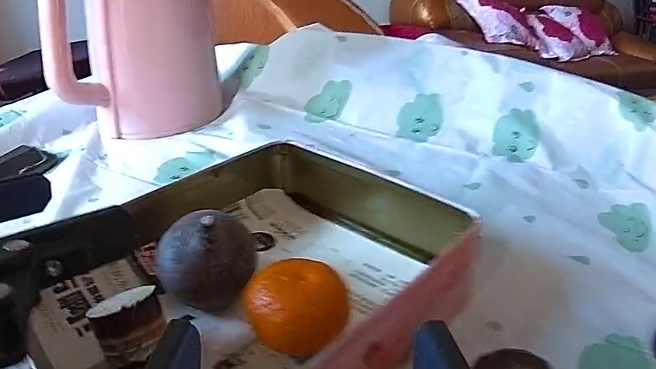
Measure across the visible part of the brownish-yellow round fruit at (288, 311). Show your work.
Real size ≈ 4.3 cm
Opposite edges: (253, 329), (343, 284)
Apparent size = √((343 − 253)² + (329 − 284)²) = 101 px
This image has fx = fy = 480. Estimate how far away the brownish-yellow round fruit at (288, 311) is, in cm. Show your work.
Depth = focal length × real size / apparent size = 480 × 4.3 / 101 = 20.4 cm
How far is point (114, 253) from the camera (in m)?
0.150
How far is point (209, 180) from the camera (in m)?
0.281
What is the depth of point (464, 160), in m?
0.380
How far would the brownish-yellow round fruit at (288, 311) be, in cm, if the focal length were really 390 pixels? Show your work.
Depth = focal length × real size / apparent size = 390 × 4.3 / 101 = 16.6 cm
